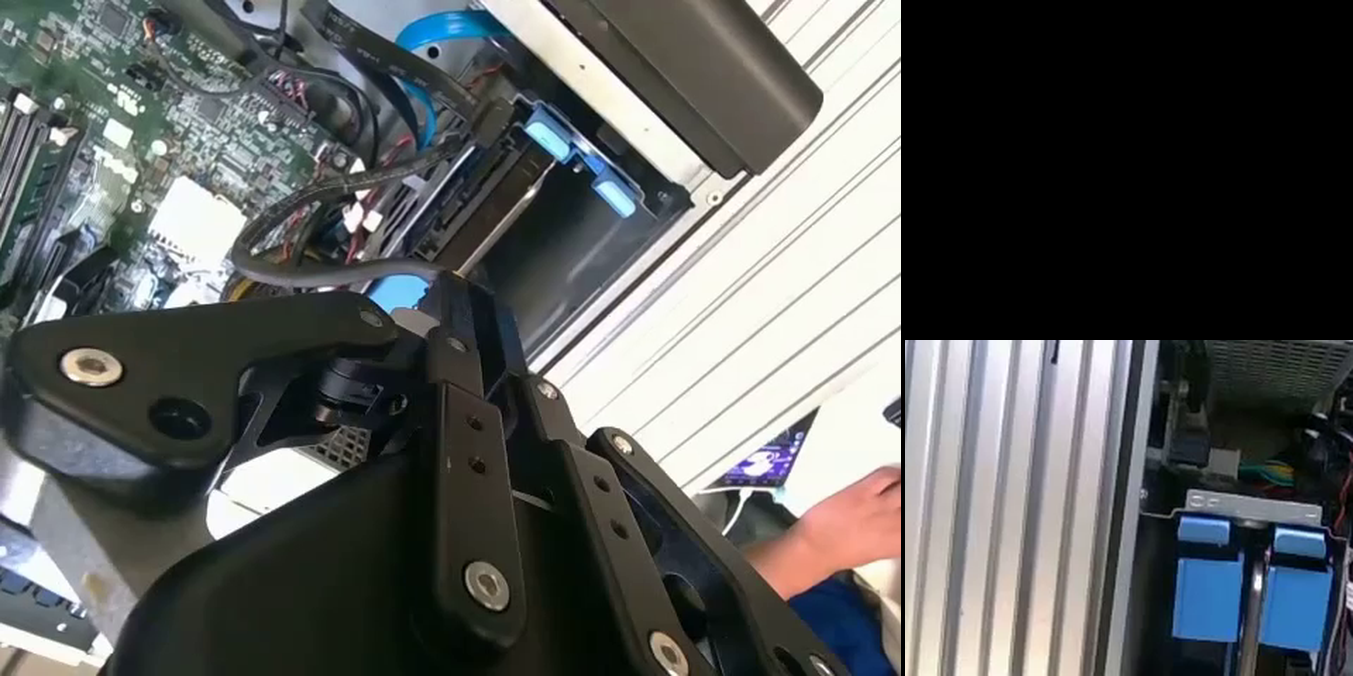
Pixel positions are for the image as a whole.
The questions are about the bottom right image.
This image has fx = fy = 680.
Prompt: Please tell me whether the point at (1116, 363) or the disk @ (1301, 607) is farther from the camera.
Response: point at (1116, 363)

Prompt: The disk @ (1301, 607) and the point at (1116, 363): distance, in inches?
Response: 8.4

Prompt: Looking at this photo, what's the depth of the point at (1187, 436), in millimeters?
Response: 236

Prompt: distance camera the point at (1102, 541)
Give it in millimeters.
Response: 380

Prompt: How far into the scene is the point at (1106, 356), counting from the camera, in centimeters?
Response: 38.4

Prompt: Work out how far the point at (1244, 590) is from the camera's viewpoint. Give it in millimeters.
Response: 221

